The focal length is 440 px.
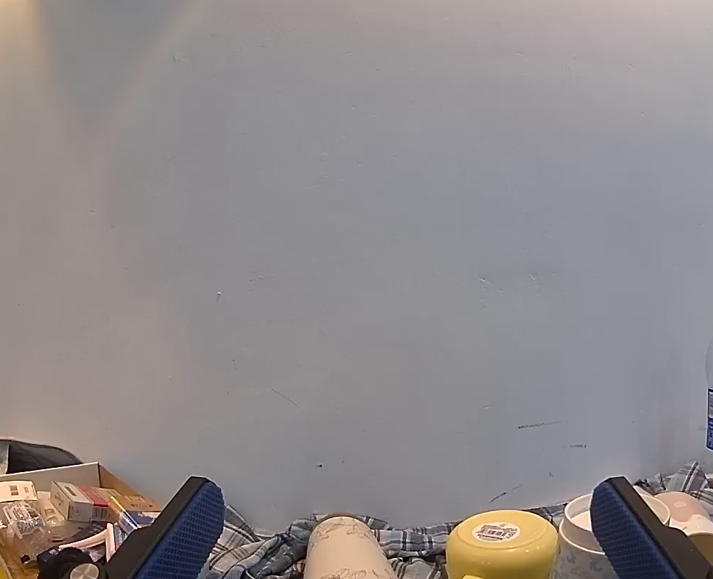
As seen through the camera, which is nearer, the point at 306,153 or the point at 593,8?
the point at 306,153

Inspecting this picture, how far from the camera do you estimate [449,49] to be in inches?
20.91

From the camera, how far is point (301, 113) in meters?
0.514

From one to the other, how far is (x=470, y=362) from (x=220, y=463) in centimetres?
31.5

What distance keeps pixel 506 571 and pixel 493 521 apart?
5.3 cm

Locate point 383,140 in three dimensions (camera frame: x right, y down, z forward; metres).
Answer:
(0.028, -0.181, 0.514)

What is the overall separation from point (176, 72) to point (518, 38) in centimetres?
47.5

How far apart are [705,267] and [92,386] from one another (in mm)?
867

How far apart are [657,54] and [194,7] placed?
74.3cm

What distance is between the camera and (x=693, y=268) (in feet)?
1.684

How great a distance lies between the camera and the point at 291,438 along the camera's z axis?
0.474 metres

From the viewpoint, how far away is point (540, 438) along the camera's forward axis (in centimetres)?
48.2

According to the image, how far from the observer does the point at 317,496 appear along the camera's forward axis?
46.7 cm

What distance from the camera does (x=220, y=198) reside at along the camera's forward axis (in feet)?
1.642

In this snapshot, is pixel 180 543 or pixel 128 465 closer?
pixel 180 543

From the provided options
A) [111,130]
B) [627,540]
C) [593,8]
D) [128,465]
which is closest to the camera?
[627,540]

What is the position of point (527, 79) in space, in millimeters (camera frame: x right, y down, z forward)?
(224, -299, 531)

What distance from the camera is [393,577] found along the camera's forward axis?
0.847ft

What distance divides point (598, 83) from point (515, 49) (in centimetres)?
13.5

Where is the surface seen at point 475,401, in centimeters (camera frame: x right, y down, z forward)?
(13.7, 12.8, 48.5)

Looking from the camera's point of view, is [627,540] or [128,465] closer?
[627,540]

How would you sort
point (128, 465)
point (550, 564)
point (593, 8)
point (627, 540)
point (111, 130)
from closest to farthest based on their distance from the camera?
point (627, 540) < point (550, 564) < point (128, 465) < point (111, 130) < point (593, 8)

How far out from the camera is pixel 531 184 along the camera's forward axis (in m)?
0.514
